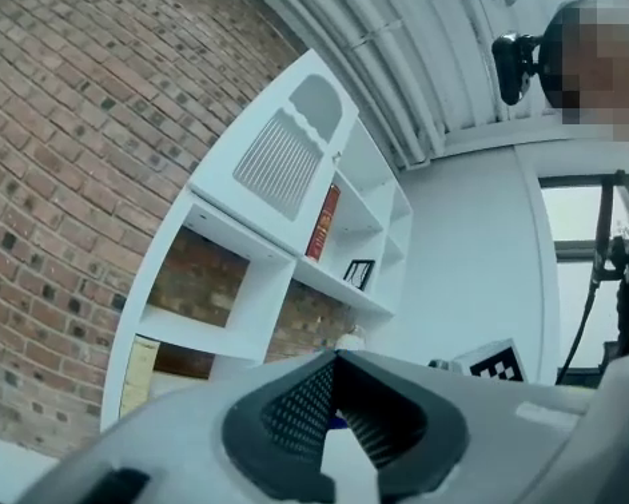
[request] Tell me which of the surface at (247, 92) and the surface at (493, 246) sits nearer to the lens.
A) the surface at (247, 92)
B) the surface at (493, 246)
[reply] A
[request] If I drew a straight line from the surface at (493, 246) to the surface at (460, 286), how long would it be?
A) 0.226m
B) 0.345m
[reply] B
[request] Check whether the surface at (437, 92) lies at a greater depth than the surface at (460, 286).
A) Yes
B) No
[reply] A
